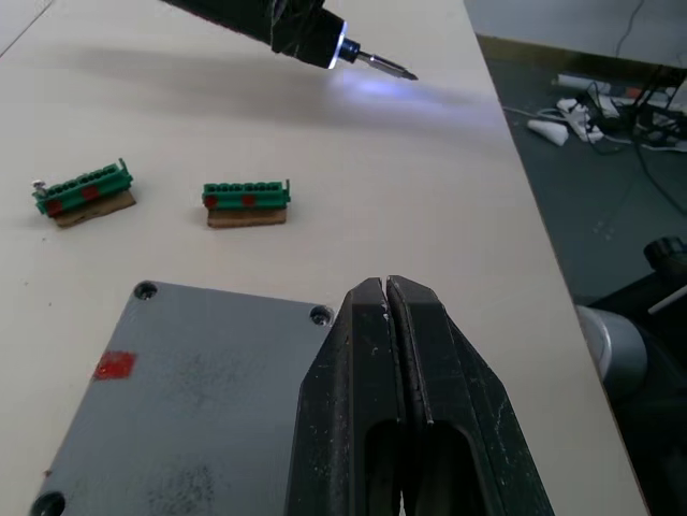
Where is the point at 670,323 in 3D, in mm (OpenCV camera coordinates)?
(287, 58, 366)

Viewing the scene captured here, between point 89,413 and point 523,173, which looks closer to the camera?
point 89,413

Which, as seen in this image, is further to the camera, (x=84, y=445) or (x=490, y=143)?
(x=490, y=143)

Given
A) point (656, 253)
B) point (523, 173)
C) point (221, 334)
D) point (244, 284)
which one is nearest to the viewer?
point (221, 334)

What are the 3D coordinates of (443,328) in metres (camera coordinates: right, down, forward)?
(0.017, 0.012, 0.071)

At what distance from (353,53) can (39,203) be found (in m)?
0.224

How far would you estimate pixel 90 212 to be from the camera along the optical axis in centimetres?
22.1

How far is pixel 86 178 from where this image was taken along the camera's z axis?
217 mm

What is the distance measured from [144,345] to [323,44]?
244 mm

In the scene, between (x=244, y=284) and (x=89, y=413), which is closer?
(x=89, y=413)

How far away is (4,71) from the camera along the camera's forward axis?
285 mm

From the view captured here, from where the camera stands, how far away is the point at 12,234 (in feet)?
0.692

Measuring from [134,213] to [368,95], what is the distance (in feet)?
0.584

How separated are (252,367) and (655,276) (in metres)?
0.439

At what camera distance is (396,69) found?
0.321 m

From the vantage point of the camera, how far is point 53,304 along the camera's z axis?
189mm

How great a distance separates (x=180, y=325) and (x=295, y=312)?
0.038 metres

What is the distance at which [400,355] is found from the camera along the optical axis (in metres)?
0.069

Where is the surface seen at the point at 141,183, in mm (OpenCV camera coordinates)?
(-116, -42, 240)

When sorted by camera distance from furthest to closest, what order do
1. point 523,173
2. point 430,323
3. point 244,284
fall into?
point 523,173 → point 244,284 → point 430,323

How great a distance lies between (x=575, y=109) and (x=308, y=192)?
1678 mm

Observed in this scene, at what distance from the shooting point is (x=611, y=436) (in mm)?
181

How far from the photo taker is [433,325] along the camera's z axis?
0.071 metres
